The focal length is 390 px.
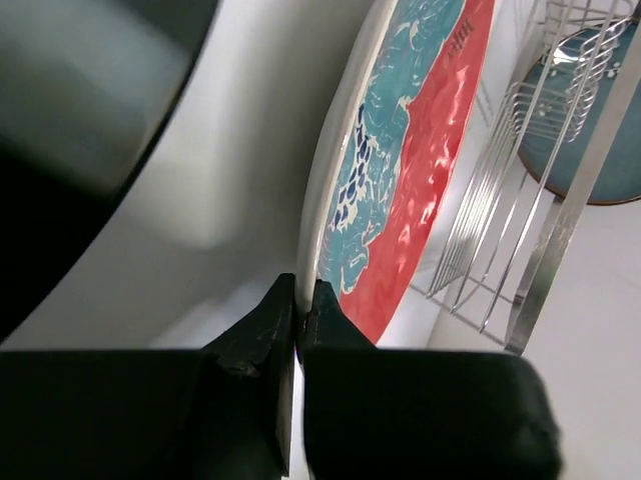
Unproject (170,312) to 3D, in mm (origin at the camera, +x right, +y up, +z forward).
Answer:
(-46, -21, 119)

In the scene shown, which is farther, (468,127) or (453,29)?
(468,127)

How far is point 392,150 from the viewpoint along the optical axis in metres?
0.190

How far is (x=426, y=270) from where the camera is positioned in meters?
0.427

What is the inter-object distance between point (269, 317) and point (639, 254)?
2.147 feet

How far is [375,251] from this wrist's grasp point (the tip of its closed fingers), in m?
0.077

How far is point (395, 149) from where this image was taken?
0.632ft

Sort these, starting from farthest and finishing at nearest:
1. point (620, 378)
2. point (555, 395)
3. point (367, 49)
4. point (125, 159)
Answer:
point (555, 395), point (620, 378), point (367, 49), point (125, 159)

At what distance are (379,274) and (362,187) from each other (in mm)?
73

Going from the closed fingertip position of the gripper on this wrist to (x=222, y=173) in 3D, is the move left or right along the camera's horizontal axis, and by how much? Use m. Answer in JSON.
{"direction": "left", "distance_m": 0.023}

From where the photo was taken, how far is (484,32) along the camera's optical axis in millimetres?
219

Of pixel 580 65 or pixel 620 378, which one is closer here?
pixel 580 65

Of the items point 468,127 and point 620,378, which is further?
point 620,378

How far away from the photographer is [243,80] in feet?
0.369

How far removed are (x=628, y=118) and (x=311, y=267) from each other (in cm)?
51.3

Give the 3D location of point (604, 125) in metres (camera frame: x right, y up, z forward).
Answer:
(0.208, 0.087, 0.284)

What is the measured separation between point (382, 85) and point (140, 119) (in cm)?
11.5

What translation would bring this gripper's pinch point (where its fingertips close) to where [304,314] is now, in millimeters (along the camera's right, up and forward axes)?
(2, -4, -36)

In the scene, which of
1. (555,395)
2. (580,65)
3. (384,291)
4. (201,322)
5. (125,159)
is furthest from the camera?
(555,395)

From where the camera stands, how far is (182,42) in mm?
66

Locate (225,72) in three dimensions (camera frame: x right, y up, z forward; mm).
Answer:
(-26, 46, 106)

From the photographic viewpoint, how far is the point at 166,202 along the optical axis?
10.4 cm

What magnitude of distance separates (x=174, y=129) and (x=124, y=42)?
0.038 meters

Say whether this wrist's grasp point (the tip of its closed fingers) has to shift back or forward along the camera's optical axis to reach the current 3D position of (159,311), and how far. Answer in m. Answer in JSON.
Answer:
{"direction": "back", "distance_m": 0.034}

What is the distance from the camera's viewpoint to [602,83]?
45.4 centimetres

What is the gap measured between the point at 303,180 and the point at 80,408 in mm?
134

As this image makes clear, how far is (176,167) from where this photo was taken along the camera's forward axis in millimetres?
103
